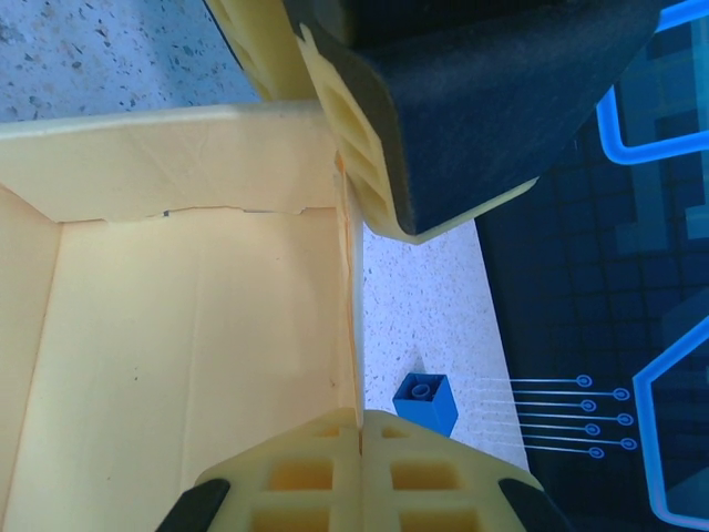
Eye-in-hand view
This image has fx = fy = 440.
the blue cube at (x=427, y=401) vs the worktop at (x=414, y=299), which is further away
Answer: The worktop
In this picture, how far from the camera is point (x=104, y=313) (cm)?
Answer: 14.8 cm
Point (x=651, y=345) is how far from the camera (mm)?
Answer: 496 mm
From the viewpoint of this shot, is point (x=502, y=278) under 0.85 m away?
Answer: Yes
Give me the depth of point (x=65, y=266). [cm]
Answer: 15.0 cm
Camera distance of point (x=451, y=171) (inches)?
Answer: 2.6 in
